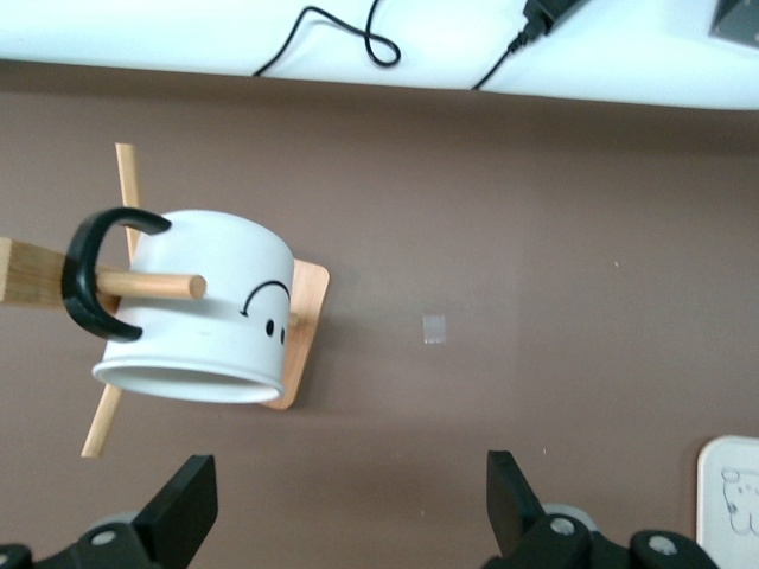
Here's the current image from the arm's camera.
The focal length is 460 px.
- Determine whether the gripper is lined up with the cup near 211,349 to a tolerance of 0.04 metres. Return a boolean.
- False
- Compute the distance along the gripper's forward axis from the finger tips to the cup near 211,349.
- 0.05 metres
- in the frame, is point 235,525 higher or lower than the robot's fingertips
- Lower
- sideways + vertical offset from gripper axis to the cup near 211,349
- 0.07 metres to the left, 0.03 metres up
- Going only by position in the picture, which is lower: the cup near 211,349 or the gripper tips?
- The gripper tips
